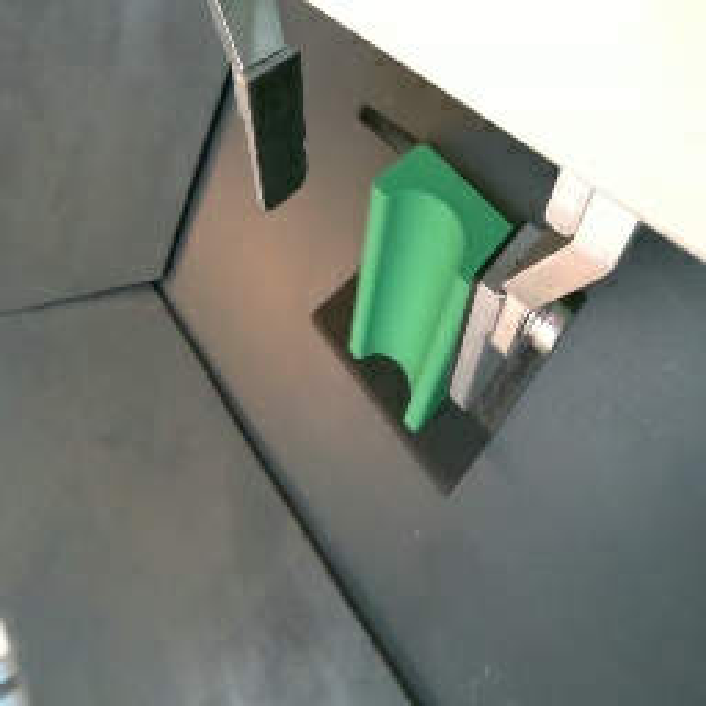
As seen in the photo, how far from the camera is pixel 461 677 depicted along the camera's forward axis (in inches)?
11.21

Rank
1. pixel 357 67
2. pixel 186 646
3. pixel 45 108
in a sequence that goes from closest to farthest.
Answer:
pixel 357 67
pixel 186 646
pixel 45 108

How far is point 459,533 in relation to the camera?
0.910 feet

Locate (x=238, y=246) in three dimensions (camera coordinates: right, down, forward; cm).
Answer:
(-9.0, -6.7, 36.3)

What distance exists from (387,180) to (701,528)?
19.9 centimetres

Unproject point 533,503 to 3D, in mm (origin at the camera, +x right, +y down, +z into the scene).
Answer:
(111, 66, 251)

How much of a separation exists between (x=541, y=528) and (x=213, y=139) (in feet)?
1.097

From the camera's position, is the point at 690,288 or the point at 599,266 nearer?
the point at 599,266

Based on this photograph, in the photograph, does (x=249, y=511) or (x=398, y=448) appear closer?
(x=398, y=448)

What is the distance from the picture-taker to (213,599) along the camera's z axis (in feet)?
1.053

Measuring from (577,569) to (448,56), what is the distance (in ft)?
0.784

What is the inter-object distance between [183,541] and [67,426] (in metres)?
0.137

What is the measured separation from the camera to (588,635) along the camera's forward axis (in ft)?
0.789

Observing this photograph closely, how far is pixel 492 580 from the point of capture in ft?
0.879

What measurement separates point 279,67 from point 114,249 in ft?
1.055

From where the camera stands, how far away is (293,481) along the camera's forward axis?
13.84 inches

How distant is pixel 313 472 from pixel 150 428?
0.148 metres

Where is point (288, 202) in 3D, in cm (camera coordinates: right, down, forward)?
(-4.4, -8.7, 33.0)

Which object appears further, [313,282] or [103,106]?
[103,106]

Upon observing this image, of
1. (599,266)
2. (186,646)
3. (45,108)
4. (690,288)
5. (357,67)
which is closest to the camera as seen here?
(599,266)

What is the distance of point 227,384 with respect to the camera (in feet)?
1.261

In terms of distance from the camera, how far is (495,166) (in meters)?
0.248

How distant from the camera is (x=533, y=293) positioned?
0.323ft
